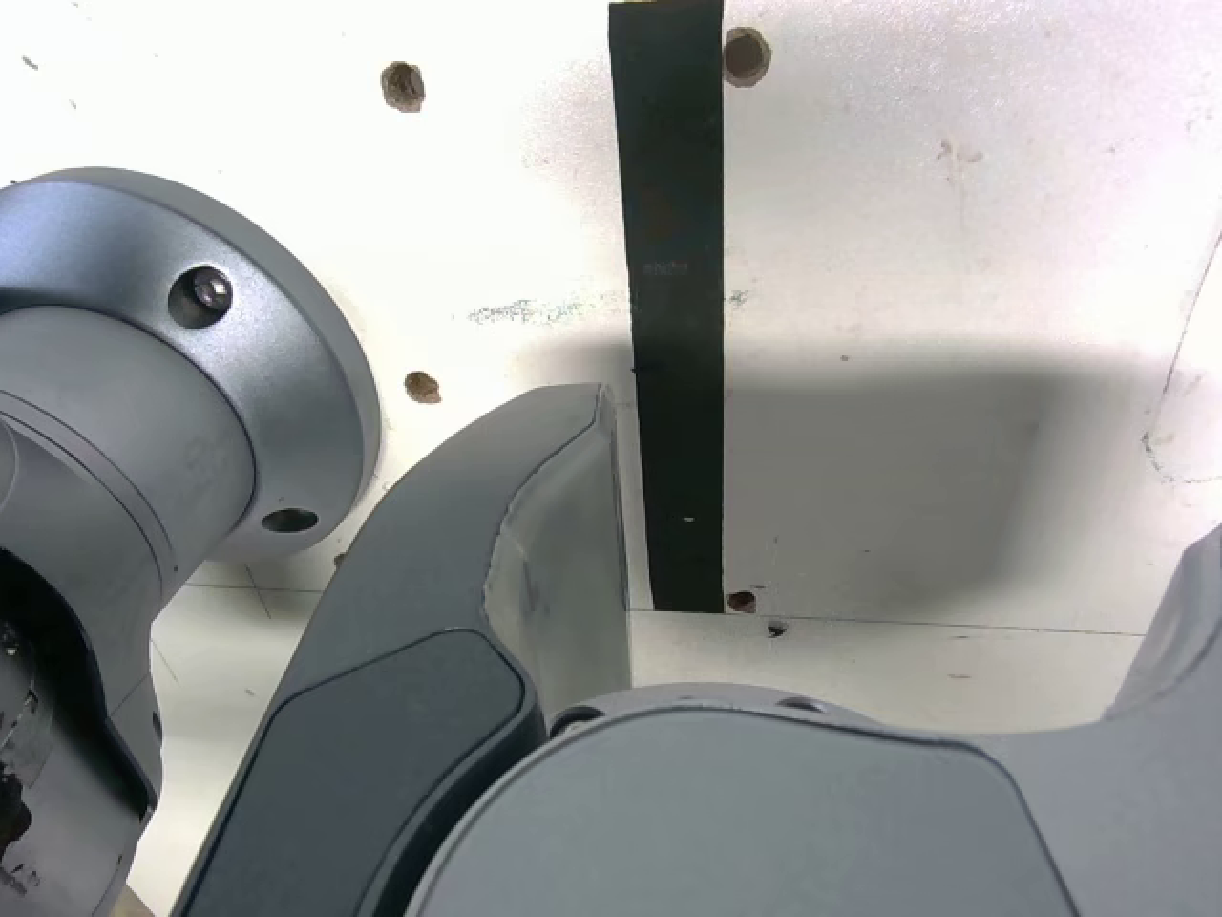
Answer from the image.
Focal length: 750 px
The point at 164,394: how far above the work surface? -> 2.7 centimetres
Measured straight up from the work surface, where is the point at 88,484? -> 5.5 centimetres
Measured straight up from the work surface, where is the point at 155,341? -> 1.7 centimetres
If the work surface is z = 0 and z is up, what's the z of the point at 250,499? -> 1.7 centimetres
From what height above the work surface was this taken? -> 15.2 centimetres
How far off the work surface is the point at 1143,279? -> 0.0 centimetres
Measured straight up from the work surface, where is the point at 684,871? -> 12.6 centimetres
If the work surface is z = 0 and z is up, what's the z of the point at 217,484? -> 3.0 centimetres
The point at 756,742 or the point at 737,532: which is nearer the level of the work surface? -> The point at 737,532
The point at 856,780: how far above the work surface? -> 11.9 centimetres
